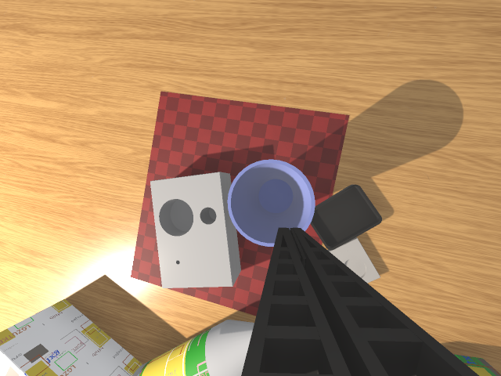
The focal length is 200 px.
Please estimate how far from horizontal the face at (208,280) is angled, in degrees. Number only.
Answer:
0
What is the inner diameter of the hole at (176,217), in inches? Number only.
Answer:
2
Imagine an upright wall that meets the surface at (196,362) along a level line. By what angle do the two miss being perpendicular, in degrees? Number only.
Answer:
40
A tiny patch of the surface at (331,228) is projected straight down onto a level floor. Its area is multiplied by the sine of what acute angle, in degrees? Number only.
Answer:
90
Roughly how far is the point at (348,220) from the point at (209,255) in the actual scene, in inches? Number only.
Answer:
7
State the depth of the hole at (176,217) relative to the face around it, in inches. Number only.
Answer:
1
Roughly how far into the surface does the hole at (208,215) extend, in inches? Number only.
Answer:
1
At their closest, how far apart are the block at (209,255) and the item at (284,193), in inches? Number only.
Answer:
1
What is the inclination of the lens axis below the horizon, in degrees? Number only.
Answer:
80
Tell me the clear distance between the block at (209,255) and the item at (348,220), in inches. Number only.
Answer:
4
